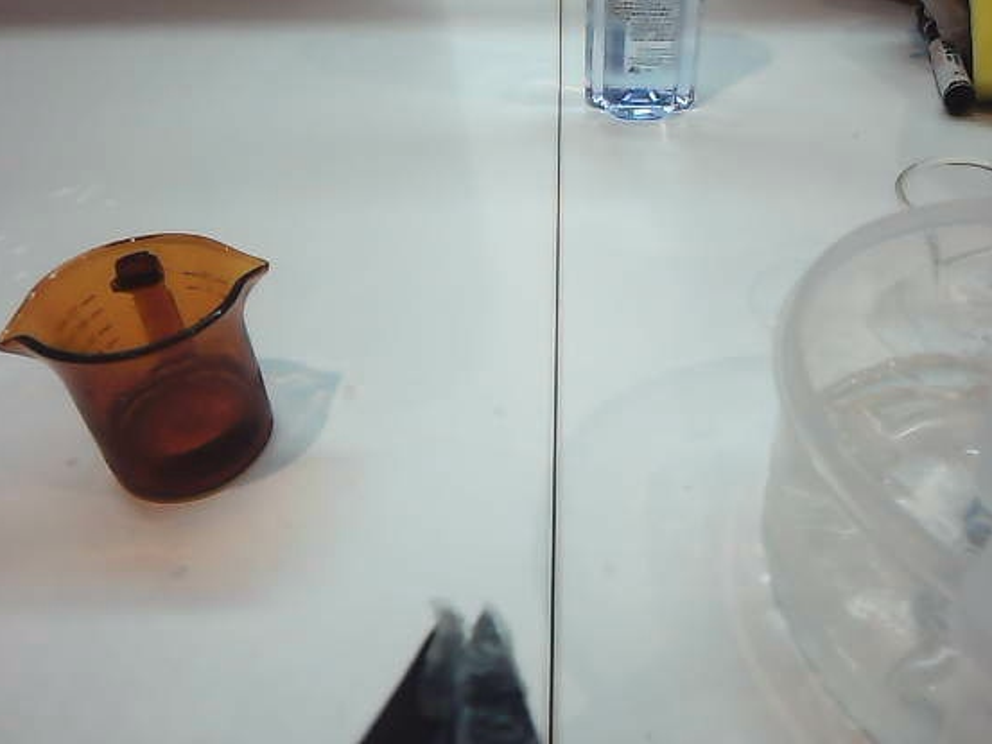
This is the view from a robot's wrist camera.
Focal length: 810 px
Input: Where is the amber cup seen at (151, 370) vertically in the frame compared to the marker seen at (948, 72), up or down?
Options: up | down
Output: down
Input: To reach the amber cup seen at (151, 370), which is stationary, would the marker seen at (948, 72) move closer to the camera or farther from the camera?
Options: closer | farther
Output: closer
Input: To get to the marker seen at (948, 72) in this view, which way must the amber cup seen at (151, 370) slide, left or right?
Options: right | left
Output: right
Input: Is the amber cup seen at (151, 370) thinner than 0.035 metres across?
Options: Yes | No
Output: No
